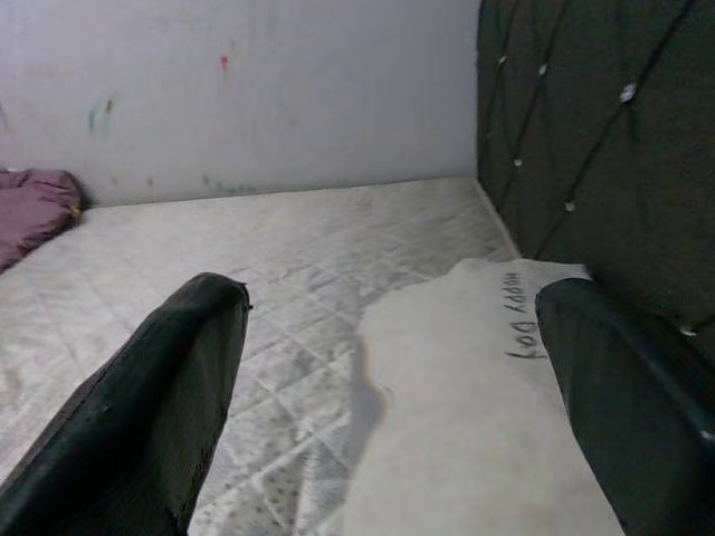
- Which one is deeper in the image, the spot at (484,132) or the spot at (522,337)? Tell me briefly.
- I'd go with the spot at (484,132).
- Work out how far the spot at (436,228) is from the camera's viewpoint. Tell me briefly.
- It's 103.6 cm away.
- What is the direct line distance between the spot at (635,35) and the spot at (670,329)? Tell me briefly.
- It comes to 49.3 cm.
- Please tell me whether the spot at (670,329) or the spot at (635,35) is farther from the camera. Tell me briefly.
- The spot at (635,35) lies farther out.
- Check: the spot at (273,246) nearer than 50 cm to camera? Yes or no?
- no
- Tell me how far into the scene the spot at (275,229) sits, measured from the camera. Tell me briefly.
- Looks like 114.0 cm.
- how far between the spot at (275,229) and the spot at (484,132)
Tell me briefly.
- I'd say 58.2 cm.
